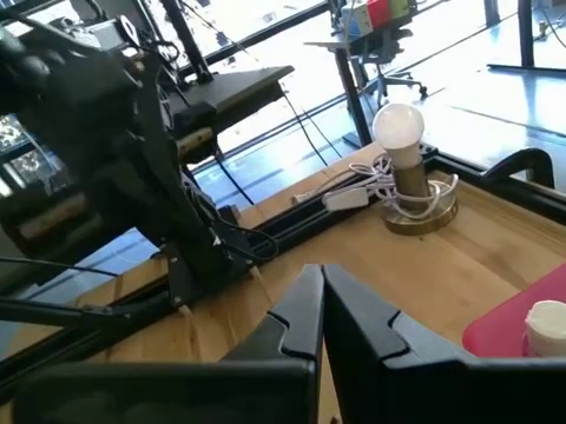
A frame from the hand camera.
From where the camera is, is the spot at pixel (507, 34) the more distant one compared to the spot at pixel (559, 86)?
yes
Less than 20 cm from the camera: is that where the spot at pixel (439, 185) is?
no
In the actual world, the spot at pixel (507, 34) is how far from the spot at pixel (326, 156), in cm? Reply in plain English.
Around 217 cm, point to point.
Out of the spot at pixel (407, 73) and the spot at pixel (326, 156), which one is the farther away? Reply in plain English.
The spot at pixel (407, 73).
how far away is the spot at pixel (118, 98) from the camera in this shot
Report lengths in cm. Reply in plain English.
28 cm, roughly.
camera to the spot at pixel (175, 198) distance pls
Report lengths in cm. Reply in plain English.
About 29 cm.
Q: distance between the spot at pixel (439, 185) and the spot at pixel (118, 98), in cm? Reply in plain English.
39 cm
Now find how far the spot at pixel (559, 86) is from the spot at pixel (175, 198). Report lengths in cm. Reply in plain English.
Somewhere around 290 cm.
